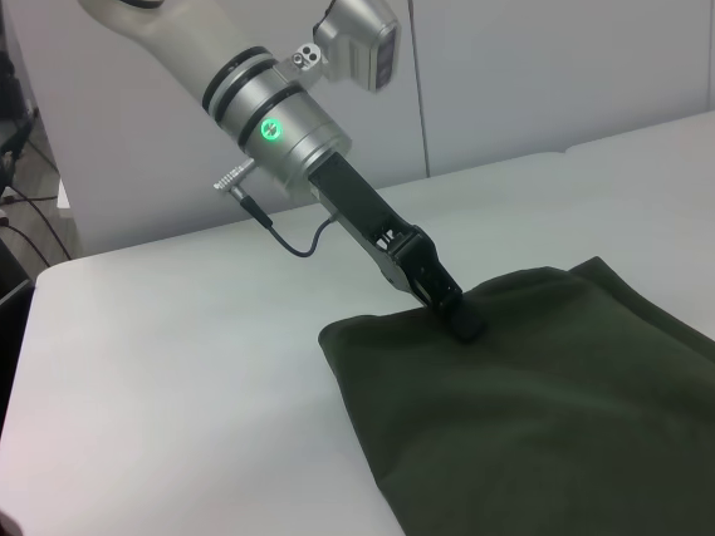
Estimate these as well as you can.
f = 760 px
* **distance the spot at pixel x=123, y=401 to the spot at pixel x=548, y=535 (inches):** 12
* **distance the spot at pixel x=194, y=251 to the spot at pixel x=20, y=119 (inches):** 49
* **distance the spot at pixel x=464, y=103 to the spot at pixel x=406, y=495 (inches):** 23
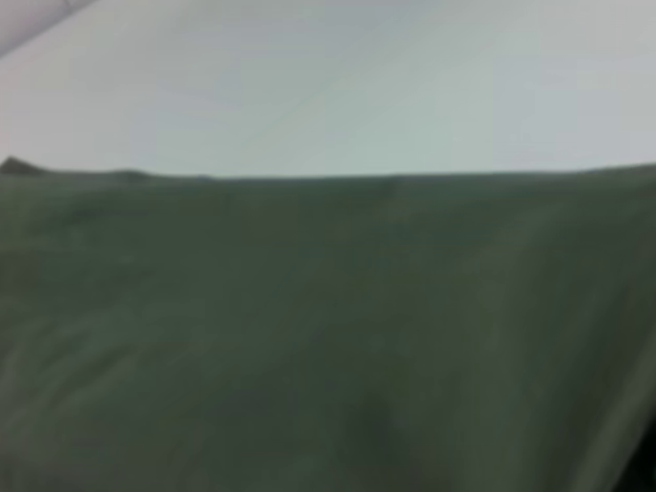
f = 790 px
* **distance the spot at pixel x=448, y=9 to the spot at pixel x=560, y=451 (inches):** 19
* **distance the spot at pixel x=604, y=70 to the spot at pixel x=484, y=307 (inches):** 9
* **distance the spot at pixel x=596, y=98 to the spot at pixel x=452, y=317 (inches):** 8
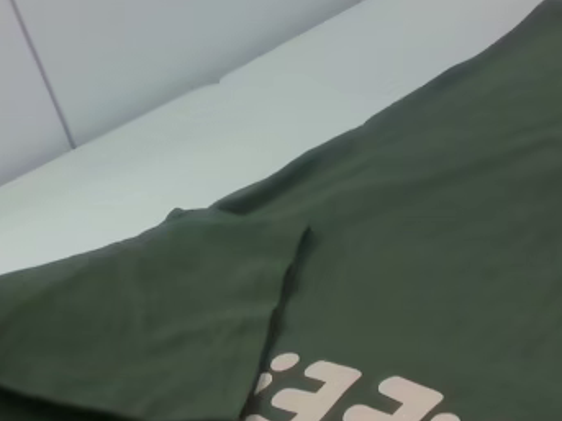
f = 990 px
* **distance the spot at pixel x=358, y=400 to the spot at pixel x=222, y=162 (inches):** 15
* **distance the spot at pixel x=308, y=171 to the spot at pixel x=297, y=76 (inches):** 11
* **distance the spot at pixel x=548, y=272 to the spot at pixel x=294, y=215 (inches):** 8
